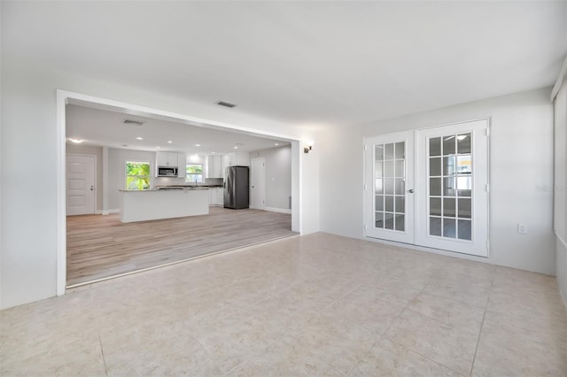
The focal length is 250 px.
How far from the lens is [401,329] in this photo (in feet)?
6.52

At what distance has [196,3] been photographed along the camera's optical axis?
167 cm

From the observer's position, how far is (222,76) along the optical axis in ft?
9.20

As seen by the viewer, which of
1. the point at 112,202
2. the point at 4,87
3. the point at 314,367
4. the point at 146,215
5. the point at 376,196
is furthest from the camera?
the point at 112,202

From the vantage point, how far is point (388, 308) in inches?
91.2

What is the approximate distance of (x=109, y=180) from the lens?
28.8ft

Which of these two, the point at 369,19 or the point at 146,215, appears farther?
the point at 146,215

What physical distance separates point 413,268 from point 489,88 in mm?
2553

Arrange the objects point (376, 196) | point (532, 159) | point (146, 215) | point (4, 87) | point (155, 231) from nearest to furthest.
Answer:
point (4, 87) < point (532, 159) < point (376, 196) < point (155, 231) < point (146, 215)

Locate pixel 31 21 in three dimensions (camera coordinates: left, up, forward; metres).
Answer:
(1.90, 1.26, 1.86)

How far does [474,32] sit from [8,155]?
4.27 m

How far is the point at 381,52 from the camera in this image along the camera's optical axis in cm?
230

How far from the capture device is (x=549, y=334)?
1937mm

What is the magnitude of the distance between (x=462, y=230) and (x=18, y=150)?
5655mm

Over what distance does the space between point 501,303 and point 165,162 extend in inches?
409

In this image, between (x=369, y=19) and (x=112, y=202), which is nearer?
(x=369, y=19)

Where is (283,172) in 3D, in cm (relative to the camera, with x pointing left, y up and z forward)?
(-2, 59, 888)

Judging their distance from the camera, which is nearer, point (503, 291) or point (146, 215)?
point (503, 291)

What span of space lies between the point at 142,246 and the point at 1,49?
325 cm

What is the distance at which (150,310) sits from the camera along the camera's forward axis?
2303mm

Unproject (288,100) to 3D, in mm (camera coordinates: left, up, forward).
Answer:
(-71, 1283, 3600)

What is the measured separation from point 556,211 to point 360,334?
2981mm

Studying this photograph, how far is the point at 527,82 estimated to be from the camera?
301 centimetres
